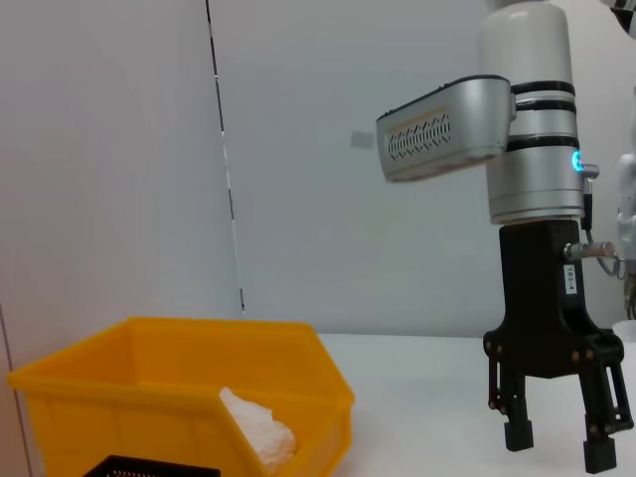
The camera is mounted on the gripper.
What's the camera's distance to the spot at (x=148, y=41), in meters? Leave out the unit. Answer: 0.695
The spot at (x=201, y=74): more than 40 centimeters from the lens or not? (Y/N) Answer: Y
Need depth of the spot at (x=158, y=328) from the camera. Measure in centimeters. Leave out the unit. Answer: 54.2
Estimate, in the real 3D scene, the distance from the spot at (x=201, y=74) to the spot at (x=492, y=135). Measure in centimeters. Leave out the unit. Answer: 53.7
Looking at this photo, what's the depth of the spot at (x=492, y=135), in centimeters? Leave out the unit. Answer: 35.3
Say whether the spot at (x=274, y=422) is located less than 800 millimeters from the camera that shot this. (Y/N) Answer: Y
